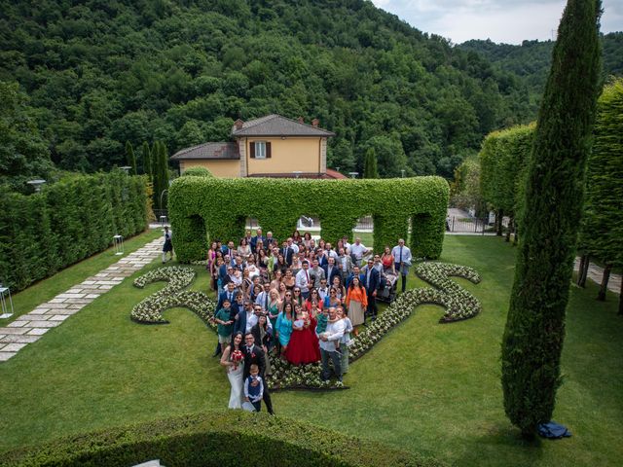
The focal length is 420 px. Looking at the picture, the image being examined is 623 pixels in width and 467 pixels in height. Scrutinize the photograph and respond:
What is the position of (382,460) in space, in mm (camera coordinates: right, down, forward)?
(1002, 3228, 5910)

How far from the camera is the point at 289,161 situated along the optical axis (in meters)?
37.8

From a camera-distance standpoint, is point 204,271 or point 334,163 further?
point 334,163

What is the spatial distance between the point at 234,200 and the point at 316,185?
12.4 ft

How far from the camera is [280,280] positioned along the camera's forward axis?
12.0 metres

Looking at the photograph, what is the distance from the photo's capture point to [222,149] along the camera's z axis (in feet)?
133

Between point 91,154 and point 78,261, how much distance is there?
39.4m

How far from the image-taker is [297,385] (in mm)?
9750

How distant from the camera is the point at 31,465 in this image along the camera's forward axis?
6059mm

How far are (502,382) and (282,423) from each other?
4.11 meters

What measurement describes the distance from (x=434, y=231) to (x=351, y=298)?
8.92 meters

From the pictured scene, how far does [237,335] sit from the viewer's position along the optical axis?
8.23m

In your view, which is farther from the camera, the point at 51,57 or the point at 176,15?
the point at 176,15

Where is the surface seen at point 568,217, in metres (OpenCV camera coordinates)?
(4.19, -0.26, 6.80)

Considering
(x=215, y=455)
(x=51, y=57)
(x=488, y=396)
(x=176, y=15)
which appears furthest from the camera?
(x=176, y=15)

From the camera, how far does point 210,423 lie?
6.93 m

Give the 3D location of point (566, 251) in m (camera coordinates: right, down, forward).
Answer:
(4.20, 0.30, 6.86)

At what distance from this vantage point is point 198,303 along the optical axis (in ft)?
47.8

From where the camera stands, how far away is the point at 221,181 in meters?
18.6

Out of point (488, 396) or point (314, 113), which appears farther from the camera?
point (314, 113)

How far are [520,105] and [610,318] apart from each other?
235ft

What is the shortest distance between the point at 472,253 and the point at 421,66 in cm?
6202

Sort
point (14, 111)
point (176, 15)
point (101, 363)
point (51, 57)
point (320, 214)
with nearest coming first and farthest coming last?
point (101, 363) < point (320, 214) < point (14, 111) < point (51, 57) < point (176, 15)
